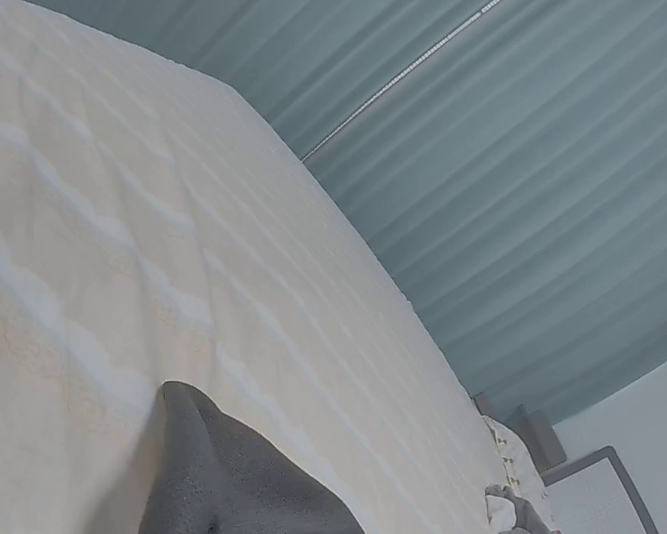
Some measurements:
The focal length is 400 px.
**Check whether the distance from the camera to the surface at (513,207) exceeds 100 centimeters. Yes or no?**
Yes

**Please report the distance between the lens and the surface at (127,63). Use a full sentence.**
Relative to the camera, the surface at (127,63) sits at a depth of 47 centimeters.

**Tell me the distance from the camera to the surface at (492,342). Use a full sentence.**
From where the picture was taken, the surface at (492,342) is about 180 centimeters away.

**The surface at (121,414) further away than the surface at (40,148)? Yes or no?**
No

**Looking at this photo, what's the depth of the surface at (406,120)? Use a full sentence.**
Looking through the camera, the surface at (406,120) is about 155 centimeters away.

